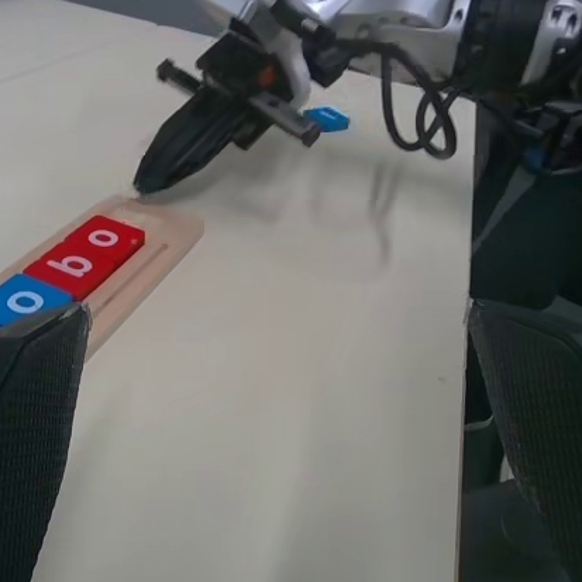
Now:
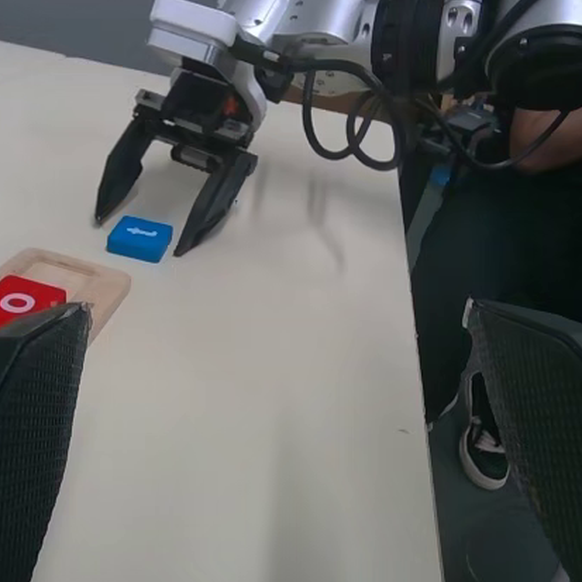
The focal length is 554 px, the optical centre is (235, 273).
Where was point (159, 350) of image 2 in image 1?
[224, 294]
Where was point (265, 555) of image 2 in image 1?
[299, 469]
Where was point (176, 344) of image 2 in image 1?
[239, 291]
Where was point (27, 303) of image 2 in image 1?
[111, 239]
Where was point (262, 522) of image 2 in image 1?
[300, 443]
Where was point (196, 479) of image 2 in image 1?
[246, 401]
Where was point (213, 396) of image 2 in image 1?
[268, 337]
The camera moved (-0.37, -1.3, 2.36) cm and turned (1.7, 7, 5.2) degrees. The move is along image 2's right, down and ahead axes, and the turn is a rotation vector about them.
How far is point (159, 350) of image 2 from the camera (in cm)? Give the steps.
Match in image 1: (224, 294)
Lens distortion: small
With the camera's turn undone = (224, 294) rotated by (-1.7, -7, -5.2) degrees = (159, 315)
Shift in y = 315 - 350 = -35 px
Pixels from centre = 315 - 273 = 42 px
Depth = (focal length * move down - pixels from centre * move ahead) / shift = (554 * (-1.3) - 42 * 2.36) / (-35) = (-720.2 - 99.12) / (-35) = -819.32 / (-35) = 23.4 cm
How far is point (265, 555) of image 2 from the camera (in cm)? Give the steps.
Match in image 1: (299, 469)
Lens distortion: small
With the camera's turn undone = (299, 469) rotated by (-1.7, -7, -5.2) degrees = (250, 482)
Shift in y = 482 - 555 = -73 px
Pixels from centre = 482 - 273 = 209 px
Depth = (focal length * move down - pixels from centre * move ahead) / shift = (554 * (-1.3) - 209 * 2.36) / (-73) = (-720.2 - 493.24) / (-73) = -1213.44 / (-73) = 16.6 cm
